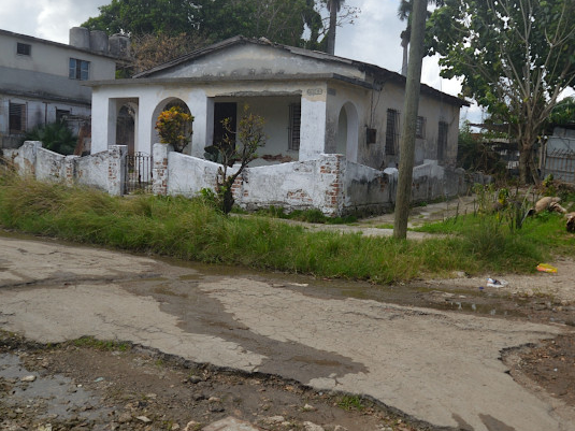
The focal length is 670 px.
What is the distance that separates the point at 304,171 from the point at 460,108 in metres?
12.1

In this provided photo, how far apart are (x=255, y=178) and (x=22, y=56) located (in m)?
20.0

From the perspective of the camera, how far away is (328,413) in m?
3.78

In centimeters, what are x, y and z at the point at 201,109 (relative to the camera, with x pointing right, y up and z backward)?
(-232, 284, -1824)

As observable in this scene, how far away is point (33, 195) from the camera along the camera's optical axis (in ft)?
40.2

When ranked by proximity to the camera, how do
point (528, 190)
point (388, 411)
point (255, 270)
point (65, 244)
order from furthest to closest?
point (528, 190) > point (65, 244) > point (255, 270) > point (388, 411)

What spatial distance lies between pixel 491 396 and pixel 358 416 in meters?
0.90

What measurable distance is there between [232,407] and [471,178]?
739 inches

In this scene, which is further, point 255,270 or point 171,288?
point 255,270

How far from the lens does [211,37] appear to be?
31.2 metres

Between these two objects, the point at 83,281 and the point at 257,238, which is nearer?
the point at 83,281

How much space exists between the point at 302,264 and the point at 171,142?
33.0ft

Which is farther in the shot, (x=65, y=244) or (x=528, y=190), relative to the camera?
(x=528, y=190)

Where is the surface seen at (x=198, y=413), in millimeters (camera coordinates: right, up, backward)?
(-509, -1131, -3743)

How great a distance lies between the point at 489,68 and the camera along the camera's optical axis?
21392mm

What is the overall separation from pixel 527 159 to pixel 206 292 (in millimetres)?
15565

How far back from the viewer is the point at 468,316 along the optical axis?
6.29m

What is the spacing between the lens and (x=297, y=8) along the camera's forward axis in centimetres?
3359

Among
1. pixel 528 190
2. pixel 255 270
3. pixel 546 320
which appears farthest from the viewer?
pixel 528 190

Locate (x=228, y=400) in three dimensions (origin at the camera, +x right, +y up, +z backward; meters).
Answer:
(-0.35, -1.11, -3.94)

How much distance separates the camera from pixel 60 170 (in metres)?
17.0

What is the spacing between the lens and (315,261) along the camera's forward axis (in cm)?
875

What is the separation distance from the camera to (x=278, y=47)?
17.5 m
